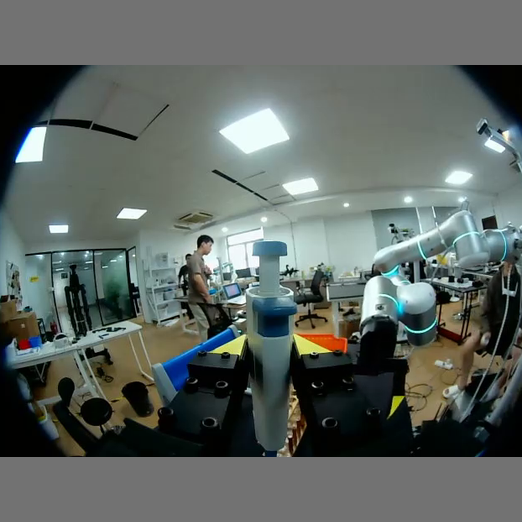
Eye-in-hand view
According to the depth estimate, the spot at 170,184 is 2.40 meters from the camera.
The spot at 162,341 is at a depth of 2.73 meters.
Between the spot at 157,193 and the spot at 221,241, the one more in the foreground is the spot at 157,193.
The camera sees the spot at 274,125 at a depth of 1.43 meters.
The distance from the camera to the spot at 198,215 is 4.09 meters.
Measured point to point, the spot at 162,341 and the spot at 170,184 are 2.77 meters apart.
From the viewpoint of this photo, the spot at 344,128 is 1.47 meters away.
